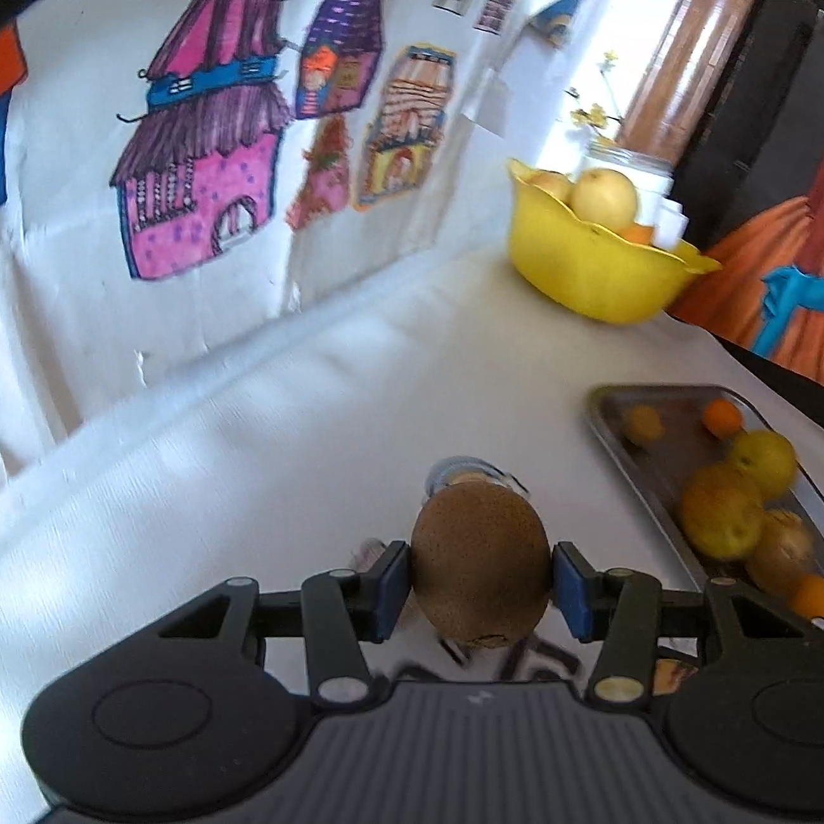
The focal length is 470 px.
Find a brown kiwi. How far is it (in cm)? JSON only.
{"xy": [482, 550], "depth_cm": 13.0}
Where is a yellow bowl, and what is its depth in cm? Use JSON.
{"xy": [608, 279], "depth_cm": 36.2}
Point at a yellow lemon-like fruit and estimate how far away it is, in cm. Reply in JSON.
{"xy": [605, 198], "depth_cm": 30.5}
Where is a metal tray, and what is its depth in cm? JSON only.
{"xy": [658, 464], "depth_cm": 29.5}
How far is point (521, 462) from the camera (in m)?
0.256
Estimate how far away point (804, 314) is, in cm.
79.9
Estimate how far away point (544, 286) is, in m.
0.399
